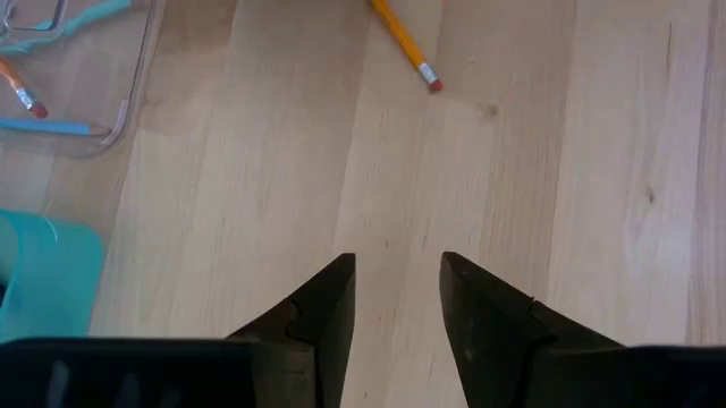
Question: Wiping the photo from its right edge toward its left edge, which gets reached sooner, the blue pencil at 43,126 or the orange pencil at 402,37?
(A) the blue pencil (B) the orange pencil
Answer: B

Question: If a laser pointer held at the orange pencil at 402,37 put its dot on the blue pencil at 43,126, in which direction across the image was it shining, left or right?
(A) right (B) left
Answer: B

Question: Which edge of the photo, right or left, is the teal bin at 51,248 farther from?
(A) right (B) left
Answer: A

